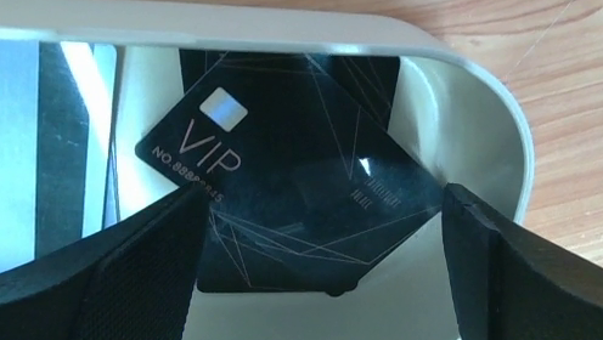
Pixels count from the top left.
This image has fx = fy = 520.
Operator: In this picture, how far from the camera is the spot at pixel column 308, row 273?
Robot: 178 millimeters from the camera.
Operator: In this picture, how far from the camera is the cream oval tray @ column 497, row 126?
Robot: 134 millimeters from the camera.
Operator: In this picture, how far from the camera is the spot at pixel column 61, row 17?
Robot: 112 millimeters from the camera.
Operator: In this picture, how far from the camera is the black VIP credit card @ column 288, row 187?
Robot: 161 millimeters from the camera.
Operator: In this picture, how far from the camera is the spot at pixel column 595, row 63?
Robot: 163 millimeters from the camera.
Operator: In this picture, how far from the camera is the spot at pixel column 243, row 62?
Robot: 143 millimeters from the camera.
